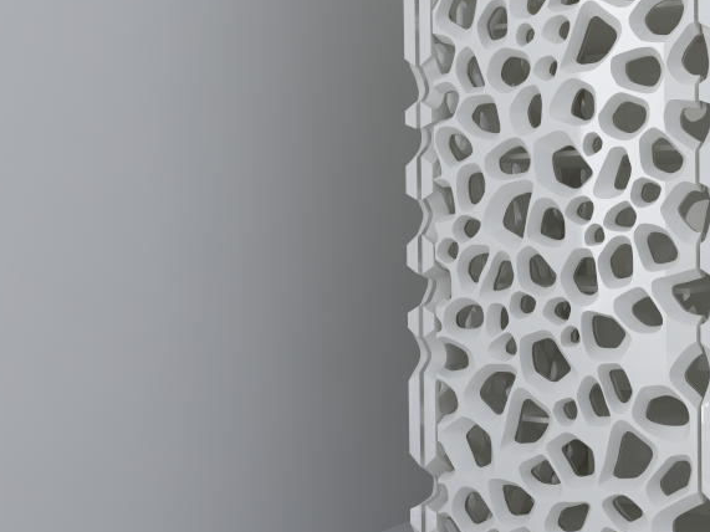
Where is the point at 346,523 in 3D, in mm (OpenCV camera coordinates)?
(-43, 1290, 5535)

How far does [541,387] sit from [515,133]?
896mm

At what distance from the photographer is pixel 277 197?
5.11 metres

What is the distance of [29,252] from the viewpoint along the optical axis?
13.3 feet

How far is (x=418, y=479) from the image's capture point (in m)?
6.03

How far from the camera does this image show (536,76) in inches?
150

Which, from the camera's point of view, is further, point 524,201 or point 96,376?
point 524,201

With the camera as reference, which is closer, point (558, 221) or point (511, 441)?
point (511, 441)

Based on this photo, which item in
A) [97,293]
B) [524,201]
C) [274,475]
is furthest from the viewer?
[274,475]

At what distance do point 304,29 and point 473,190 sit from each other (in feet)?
5.15

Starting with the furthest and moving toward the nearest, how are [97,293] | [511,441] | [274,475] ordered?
[274,475], [97,293], [511,441]

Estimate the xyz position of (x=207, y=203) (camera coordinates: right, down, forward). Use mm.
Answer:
(-635, -270, 4751)

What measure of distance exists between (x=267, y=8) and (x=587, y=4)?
182 centimetres

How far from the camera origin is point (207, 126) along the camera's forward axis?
15.6 feet

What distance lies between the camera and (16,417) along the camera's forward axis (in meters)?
4.01

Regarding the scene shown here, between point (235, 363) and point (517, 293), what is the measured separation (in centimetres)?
152

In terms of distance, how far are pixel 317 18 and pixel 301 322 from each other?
147 cm

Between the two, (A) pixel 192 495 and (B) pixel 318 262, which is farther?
(B) pixel 318 262

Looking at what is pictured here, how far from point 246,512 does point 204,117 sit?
5.79 ft

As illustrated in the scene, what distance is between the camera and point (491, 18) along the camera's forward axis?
4.05 m

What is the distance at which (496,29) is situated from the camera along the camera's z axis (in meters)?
4.07

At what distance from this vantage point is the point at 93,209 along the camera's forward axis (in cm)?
427

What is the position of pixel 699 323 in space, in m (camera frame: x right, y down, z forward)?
(1.10, 0.19, 3.51)
